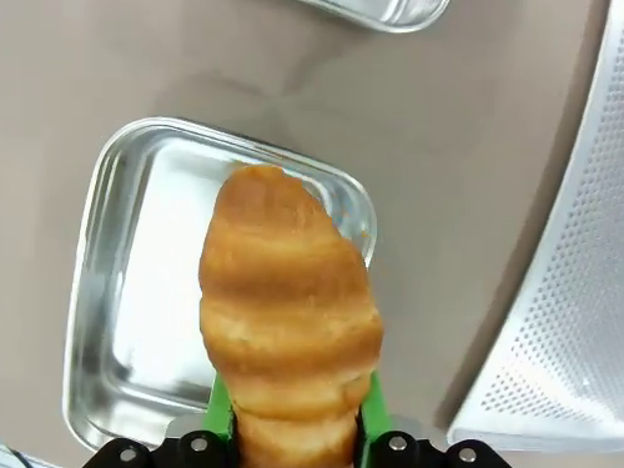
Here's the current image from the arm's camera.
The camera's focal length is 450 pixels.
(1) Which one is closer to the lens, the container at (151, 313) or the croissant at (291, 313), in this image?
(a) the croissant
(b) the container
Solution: (a) the croissant
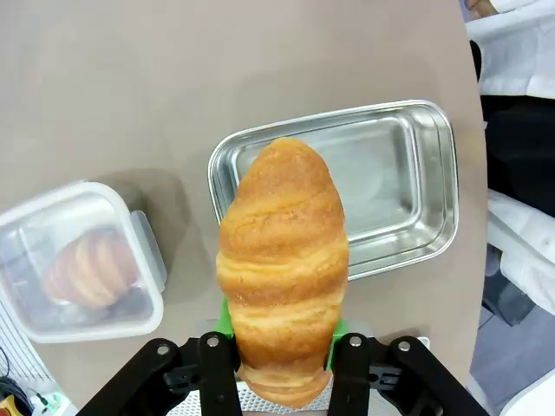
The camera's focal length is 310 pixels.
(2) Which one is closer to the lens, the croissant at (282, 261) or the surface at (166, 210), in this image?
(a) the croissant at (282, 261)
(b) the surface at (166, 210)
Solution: (a) the croissant at (282, 261)
